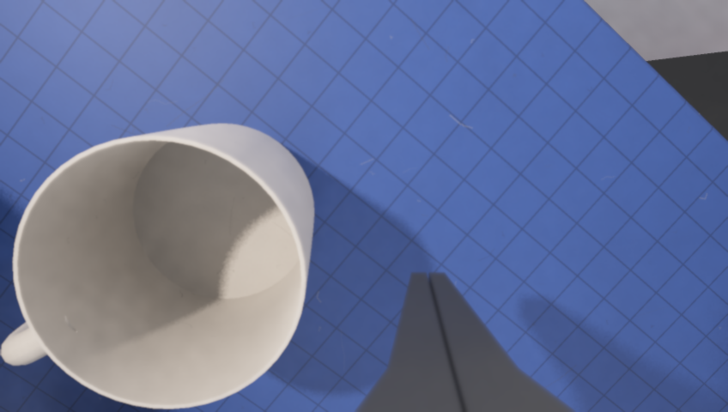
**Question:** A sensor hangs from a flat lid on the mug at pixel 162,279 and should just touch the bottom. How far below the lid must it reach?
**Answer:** around 8.1 cm

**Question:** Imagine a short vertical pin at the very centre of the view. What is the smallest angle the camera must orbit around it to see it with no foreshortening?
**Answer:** around 78 degrees

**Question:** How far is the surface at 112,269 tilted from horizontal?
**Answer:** around 89 degrees

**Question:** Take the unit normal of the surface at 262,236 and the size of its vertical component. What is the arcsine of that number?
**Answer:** around 90 degrees

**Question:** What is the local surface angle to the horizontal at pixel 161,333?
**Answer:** around 90 degrees

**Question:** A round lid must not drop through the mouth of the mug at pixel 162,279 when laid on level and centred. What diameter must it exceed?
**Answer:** around 7.6 cm

